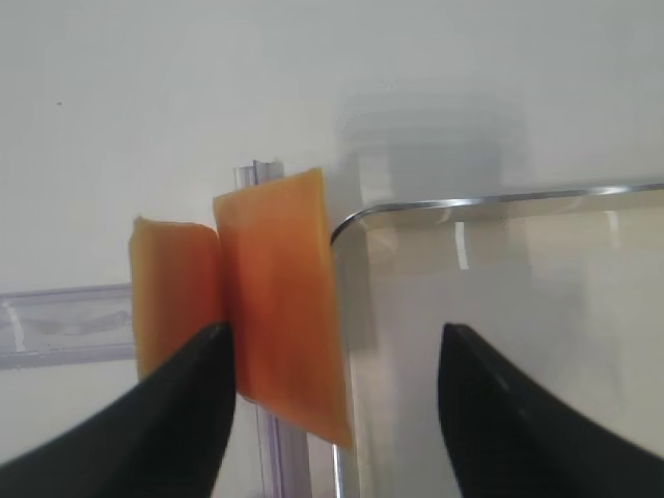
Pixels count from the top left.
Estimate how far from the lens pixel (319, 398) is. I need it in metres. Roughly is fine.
Around 0.16 m.

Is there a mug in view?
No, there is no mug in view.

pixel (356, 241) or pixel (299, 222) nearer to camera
Pixel (299, 222), by the look of it.

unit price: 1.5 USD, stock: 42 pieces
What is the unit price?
1.5 USD

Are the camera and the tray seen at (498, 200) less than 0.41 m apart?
yes

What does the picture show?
Two orange pieces lie by the edges of clear containers on a pale surface, with two dark, blurry gripper fingers in front.

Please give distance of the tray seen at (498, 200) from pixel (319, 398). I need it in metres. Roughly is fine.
Best guess: 0.12 m.

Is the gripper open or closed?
It is open.

